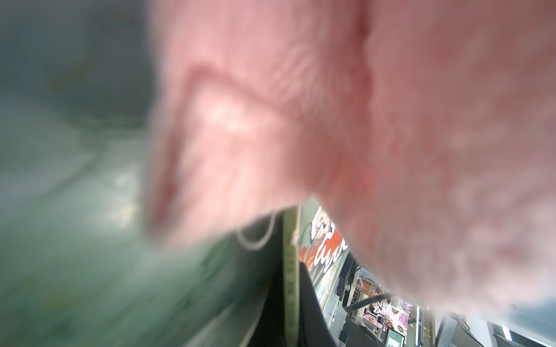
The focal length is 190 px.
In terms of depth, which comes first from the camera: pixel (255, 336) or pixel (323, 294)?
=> pixel (255, 336)
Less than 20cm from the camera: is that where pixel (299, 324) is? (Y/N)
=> Y
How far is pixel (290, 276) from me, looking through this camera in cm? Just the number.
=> 7
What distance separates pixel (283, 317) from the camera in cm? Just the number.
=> 6
